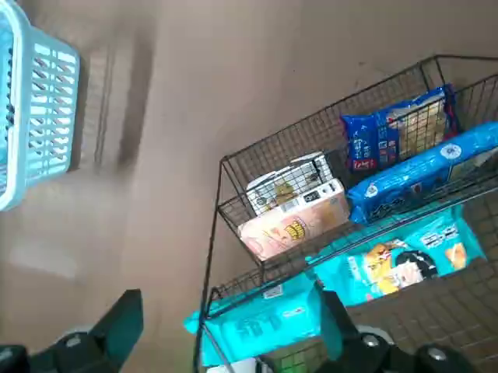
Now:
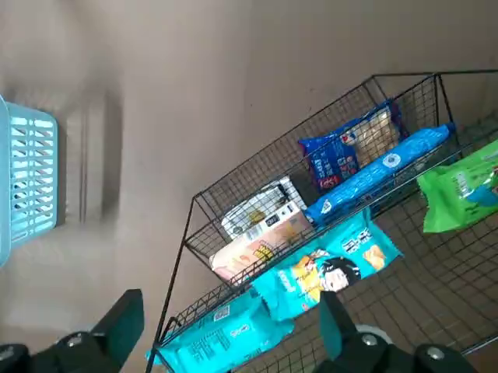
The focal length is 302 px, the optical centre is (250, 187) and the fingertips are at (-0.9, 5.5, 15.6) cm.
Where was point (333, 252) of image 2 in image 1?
[412, 244]
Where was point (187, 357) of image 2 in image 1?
[231, 332]
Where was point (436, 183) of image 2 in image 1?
out of view
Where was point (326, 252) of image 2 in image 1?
[404, 244]
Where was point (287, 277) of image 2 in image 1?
[357, 264]
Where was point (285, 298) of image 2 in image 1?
[348, 285]
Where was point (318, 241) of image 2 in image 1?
[397, 230]
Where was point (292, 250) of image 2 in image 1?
[367, 237]
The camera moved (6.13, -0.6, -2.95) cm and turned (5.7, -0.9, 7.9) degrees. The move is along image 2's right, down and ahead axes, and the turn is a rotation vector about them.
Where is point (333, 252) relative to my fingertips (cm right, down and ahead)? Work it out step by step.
Same point in image 1: (412, 244)
Lens distortion: small
Corrected for the turn = (412, 244) rotated by (-5.7, 0.9, -7.9) degrees = (430, 252)
Shift in x = 430 - 333 = 97 px
Pixels from centre = 430 - 250 = 180 px
Depth = (focal length · move right - pixels from centre · move ahead) / shift = (302 · 6.13 - 180 · (-2.95)) / 97 = (1851.26 - (-531)) / 97 = 2382.26 / 97 = 24.6 cm
Right of the camera = (x - centre x) · depth / focal length = (333 - 250) · 24.6 / 302 = 6.8 cm
Down from the camera = (y - centre y) · depth / focal length = (252 - 187) · 24.6 / 302 = 5.3 cm
From the fingertips = (right, down, depth) - fingertips = (6.8, 5.3, 24.6) - (-0.9, 5.5, 15.6) = (7.7, -0.2, 9.0) cm
If I closed now, would that point be between the fingertips? no
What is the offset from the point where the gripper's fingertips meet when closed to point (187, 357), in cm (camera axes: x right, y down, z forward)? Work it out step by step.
Same point in image 1: (231, 332)
Lens distortion: small
Corrected for the turn = (231, 332) rotated by (-5.7, 0.9, -7.9) degrees = (258, 372)
Shift in x = 258 - 187 = 71 px
Pixels from centre = 258 - 250 = 8 px
Depth = (focal length · move right - pixels from centre · move ahead) / shift = (302 · 6.13 - 8 · (-2.95)) / 71 = (1851.26 - (-23.6)) / 71 = 1874.86 / 71 = 26.4 cm
Right of the camera ≈ -5.5 cm
Down from the camera ≈ 15.1 cm
From the fingertips = (right, down, depth) - fingertips = (-5.5, 15.1, 26.4) - (-0.9, 5.5, 15.6) = (-4.6, 9.6, 10.8) cm
If I closed now, would that point be between the fingertips? no
